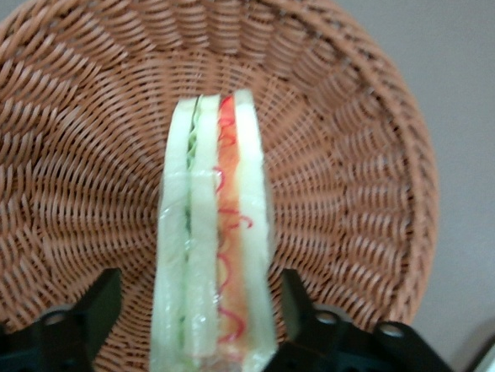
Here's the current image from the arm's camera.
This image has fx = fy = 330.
Self-check: in my camera frame, up or down to aim at the sandwich? Up
From the jaws, how far left or right is the basket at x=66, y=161? 3.9 in to the left
How far to the left or right of where the gripper is pointing is the sandwich? 0.2 in to the right
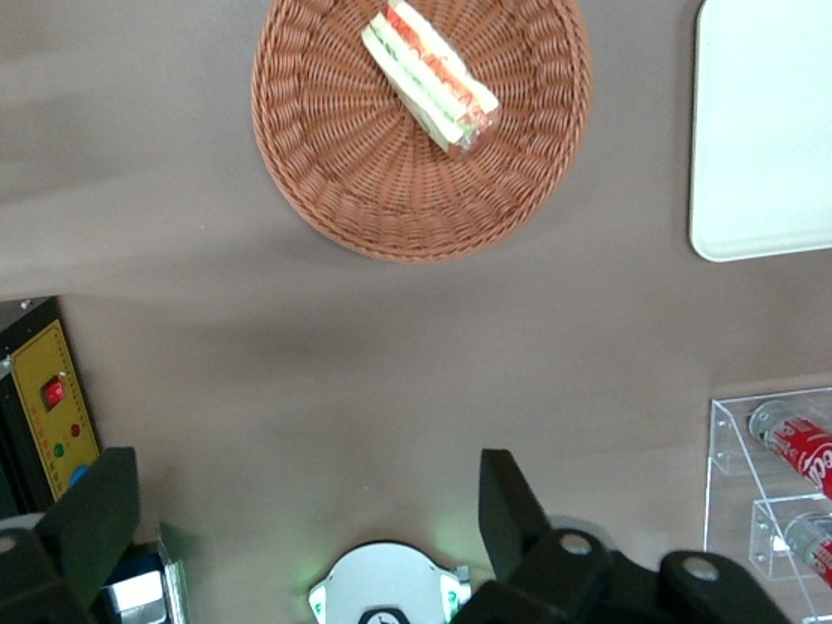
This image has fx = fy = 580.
Self-check: in my camera frame, up or down to aim at the sandwich? Up
From the jaws, how far left or right is the sandwich? 2.8 in to the right
